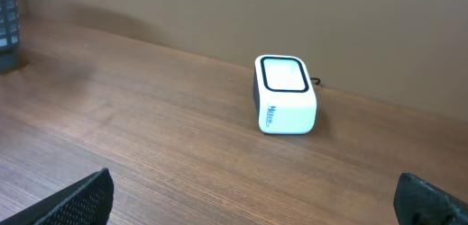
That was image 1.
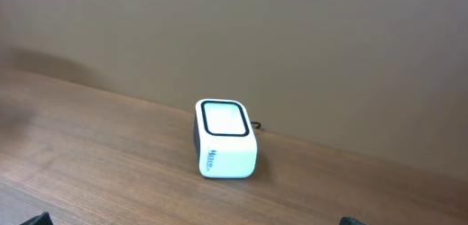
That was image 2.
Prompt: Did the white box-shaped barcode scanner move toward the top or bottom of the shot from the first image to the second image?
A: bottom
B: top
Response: A

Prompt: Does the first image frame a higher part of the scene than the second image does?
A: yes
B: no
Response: B

